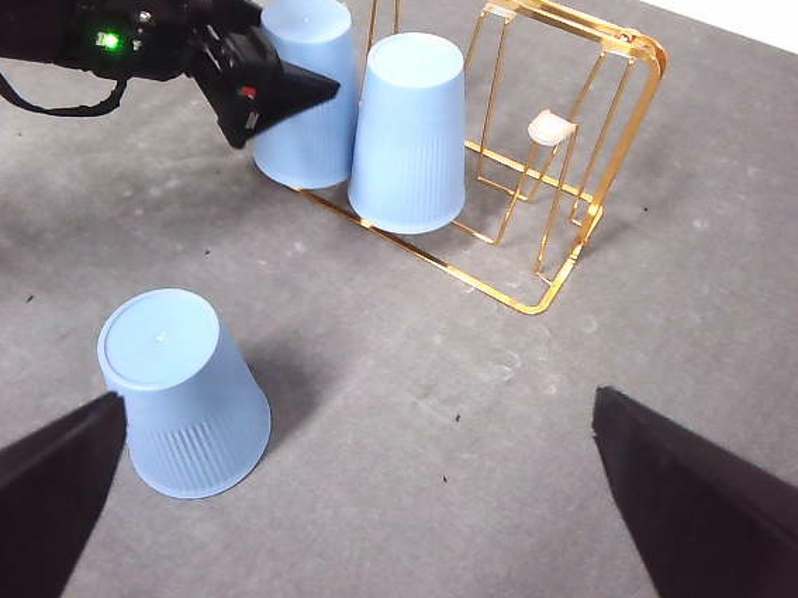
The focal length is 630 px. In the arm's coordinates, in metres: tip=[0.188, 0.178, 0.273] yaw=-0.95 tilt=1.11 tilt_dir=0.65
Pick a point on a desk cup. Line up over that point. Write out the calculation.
Desk cup: pixel (178, 408)
Spot straight below the gripper: below the picture
Error right in the picture ≈ -0.092 m
Error up in the picture ≈ 0.084 m
Picture right, in the arm's axes = (cos(yaw), sin(yaw)) = (cos(-0.95), sin(-0.95)) = (0.582, -0.813)
Picture up, in the arm's axes = (-sin(yaw), cos(yaw)) = (0.813, 0.582)
Move = error right × picture right + error up × picture up = -0.092 × (0.582, -0.813) + 0.084 × (0.813, 0.582) = (0.015, 0.124) m
Goal = tip + move = (0.188, 0.178) + (0.015, 0.124) = (0.203, 0.302) m
Distance to move = √(0.015² + 0.124²) = 0.125 m
Lined up before the move (within 0.02 m)? 0.125 ≥ 0.02, so no
